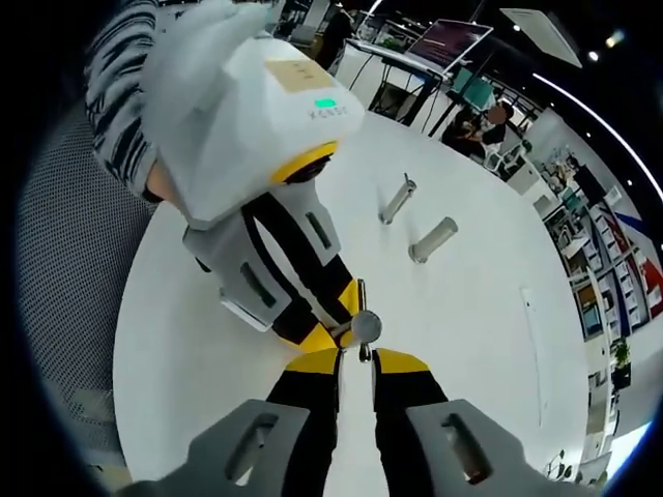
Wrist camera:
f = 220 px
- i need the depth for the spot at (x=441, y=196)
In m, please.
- Depth: 0.35 meters.
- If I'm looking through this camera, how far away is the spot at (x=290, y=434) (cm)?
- It's about 4 centimeters away.
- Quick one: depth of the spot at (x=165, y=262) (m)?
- It's about 0.15 meters away.
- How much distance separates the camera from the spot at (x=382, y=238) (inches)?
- Roughly 10 inches.
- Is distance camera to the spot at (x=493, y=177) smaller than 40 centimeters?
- no
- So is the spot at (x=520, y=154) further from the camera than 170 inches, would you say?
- no
